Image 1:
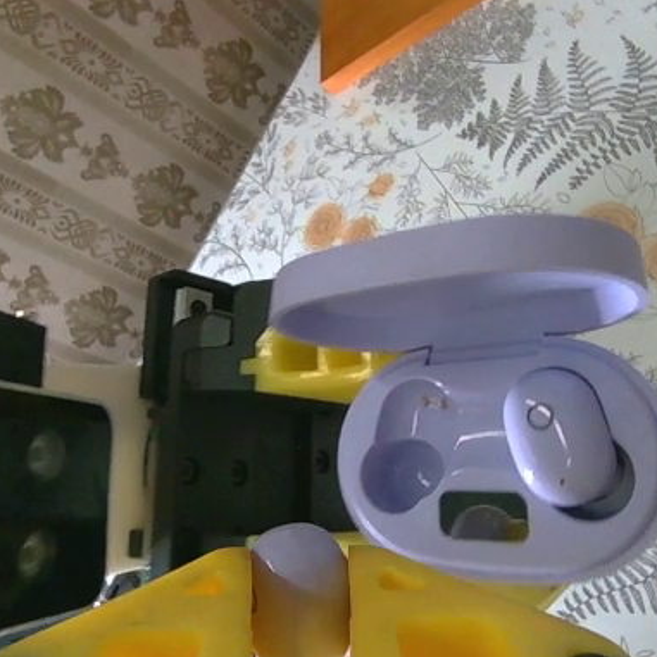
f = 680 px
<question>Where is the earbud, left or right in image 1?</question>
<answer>right</answer>
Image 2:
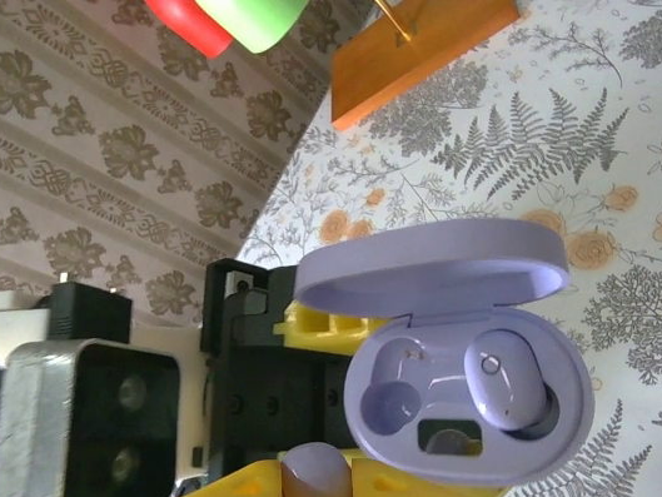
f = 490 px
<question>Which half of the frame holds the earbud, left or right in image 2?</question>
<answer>right</answer>
